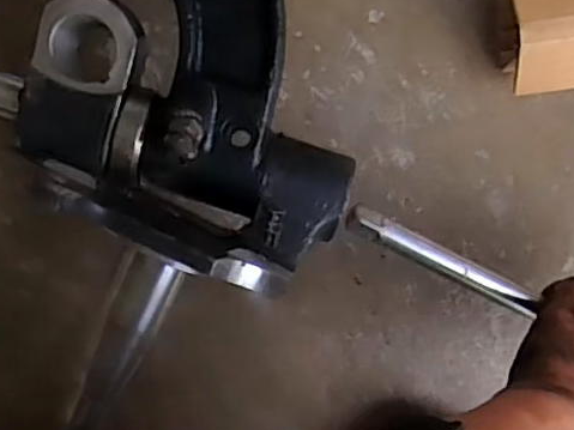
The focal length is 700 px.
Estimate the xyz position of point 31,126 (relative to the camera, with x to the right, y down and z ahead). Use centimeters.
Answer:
(-12.0, -4.0, 33.8)

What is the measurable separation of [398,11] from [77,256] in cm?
27.1

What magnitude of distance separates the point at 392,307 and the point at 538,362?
0.472ft

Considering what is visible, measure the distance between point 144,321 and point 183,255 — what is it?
60mm

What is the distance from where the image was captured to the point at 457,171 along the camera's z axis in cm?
46.6

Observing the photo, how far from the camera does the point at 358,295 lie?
0.475 metres

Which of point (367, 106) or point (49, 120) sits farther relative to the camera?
point (367, 106)

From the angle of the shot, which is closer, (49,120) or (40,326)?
(49,120)

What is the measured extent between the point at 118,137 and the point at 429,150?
0.216 meters

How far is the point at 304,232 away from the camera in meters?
0.348

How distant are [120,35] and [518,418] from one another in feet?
0.822

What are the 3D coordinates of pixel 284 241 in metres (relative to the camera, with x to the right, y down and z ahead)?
(-0.001, 0.014, 0.347)

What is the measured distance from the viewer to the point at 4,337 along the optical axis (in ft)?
1.606

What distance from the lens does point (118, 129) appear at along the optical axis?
34.0 cm

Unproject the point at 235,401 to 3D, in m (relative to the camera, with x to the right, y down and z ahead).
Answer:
(-0.037, 0.134, 0.487)

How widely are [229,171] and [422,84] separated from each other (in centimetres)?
17.8

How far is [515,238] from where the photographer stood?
1.527ft

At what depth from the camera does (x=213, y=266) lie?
32.8cm

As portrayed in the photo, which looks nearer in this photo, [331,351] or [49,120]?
[49,120]

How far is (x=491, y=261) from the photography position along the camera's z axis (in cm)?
46.6

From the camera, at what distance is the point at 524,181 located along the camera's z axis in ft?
1.515
